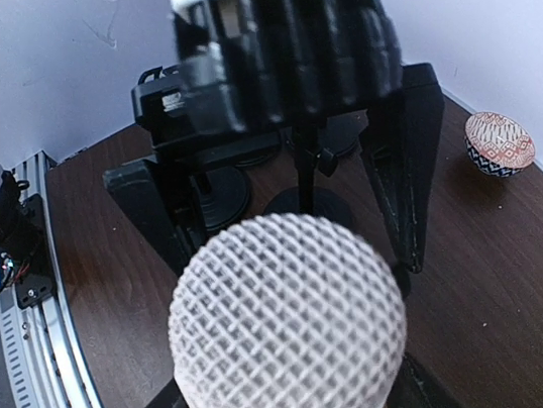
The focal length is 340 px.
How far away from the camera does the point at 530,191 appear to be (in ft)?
1.374

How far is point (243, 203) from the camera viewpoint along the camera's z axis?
439 millimetres

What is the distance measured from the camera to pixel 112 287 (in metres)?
0.398

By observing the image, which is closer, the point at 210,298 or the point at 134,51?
the point at 210,298

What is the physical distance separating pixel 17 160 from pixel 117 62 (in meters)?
0.283

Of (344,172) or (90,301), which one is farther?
(344,172)

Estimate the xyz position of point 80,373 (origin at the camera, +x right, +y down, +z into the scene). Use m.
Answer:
(-0.231, 0.202, 0.333)

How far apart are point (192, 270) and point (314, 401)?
4.1 centimetres

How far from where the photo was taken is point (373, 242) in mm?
403

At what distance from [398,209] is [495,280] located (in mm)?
315

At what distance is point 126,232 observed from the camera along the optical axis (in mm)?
444

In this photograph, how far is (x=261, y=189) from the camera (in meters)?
0.466

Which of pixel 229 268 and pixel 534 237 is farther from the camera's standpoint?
pixel 534 237

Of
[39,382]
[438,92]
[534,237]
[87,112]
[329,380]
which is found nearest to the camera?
[329,380]

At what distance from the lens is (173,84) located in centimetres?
11.8

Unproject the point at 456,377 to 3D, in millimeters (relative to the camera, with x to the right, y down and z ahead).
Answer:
(194, 189, 297)

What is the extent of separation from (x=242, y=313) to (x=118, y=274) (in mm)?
392

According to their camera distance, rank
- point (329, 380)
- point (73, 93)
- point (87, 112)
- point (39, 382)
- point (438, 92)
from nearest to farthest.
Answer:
point (329, 380)
point (438, 92)
point (39, 382)
point (73, 93)
point (87, 112)

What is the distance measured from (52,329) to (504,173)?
0.640 meters

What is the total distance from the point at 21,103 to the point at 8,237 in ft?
0.871

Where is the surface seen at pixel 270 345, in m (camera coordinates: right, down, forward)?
(0.000, 0.030, 0.069)

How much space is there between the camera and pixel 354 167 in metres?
0.475

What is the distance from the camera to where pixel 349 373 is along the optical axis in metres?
0.067
